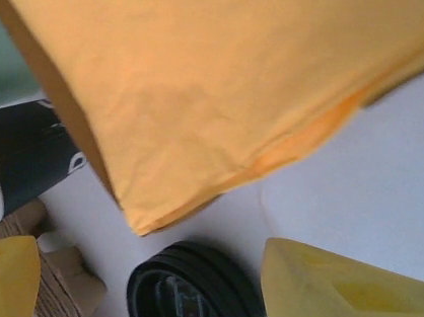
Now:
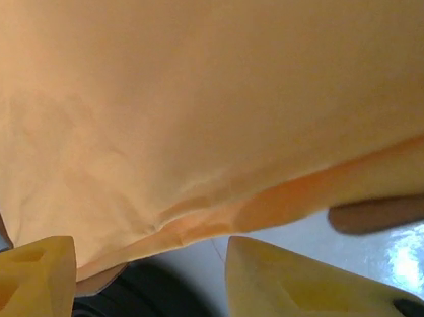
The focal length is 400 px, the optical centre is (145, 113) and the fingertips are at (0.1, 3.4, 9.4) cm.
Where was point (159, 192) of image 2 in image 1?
[252, 139]
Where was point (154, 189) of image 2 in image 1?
[248, 138]
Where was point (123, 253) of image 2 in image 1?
[217, 188]
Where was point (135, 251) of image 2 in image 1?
[227, 185]
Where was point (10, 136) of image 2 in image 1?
[133, 118]
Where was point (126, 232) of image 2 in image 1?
[222, 172]
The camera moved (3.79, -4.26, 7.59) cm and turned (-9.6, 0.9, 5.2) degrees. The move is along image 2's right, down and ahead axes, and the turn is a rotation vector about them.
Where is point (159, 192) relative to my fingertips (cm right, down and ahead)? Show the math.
Same point in image 1: (252, 139)
Lens distortion: small
With the camera's turn undone = (252, 139) rotated by (9.6, -0.9, -5.2) degrees = (245, 62)
Shift in y = 62 − 192 = -130 px
Pixels from centre = 62 − 113 = -51 px
Depth = (focal length × move down − pixels from centre × move ahead) ÷ shift = (400 × (-4.26) − (-51) × 7.59) ÷ (-130) = (-1704 − (-387.09)) ÷ (-130) = -1316.91 ÷ (-130) = 10.1 cm
Right of the camera = (x − centre x) × depth ÷ focal length = (159 − 145) × 10.1 ÷ 400 = 0.4 cm
Down from the camera = (y − centre y) × depth ÷ focal length = (192 − 113) × 10.1 ÷ 400 = 2.0 cm
Offset = (right, down, depth) − fingertips = (0.4, 2.0, 10.1) − (0.1, 3.4, 9.4) = (0.3, -1.4, 0.7) cm
Between the fingers? maybe
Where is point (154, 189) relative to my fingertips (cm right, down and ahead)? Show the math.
Same point in image 1: (248, 138)
Lens distortion: small
With the camera's turn undone = (248, 138) rotated by (9.6, -0.9, -5.2) degrees = (241, 62)
Shift in y = 62 − 189 = -127 px
Pixels from centre = 62 − 113 = -51 px
Depth = (focal length × move down − pixels from centre × move ahead) ÷ shift = (400 × (-4.26) − (-51) × 7.59) ÷ (-127) = (-1704 − (-387.09)) ÷ (-127) = -1316.91 ÷ (-127) = 10.4 cm
Right of the camera = (x − centre x) × depth ÷ focal length = (154 − 145) × 10.4 ÷ 400 = 0.2 cm
Down from the camera = (y − centre y) × depth ÷ focal length = (189 − 113) × 10.4 ÷ 400 = 2.0 cm
Offset = (right, down, depth) − fingertips = (0.2, 2.0, 10.4) − (0.1, 3.4, 9.4) = (0.1, -1.4, 1.0) cm
Between the fingers? maybe
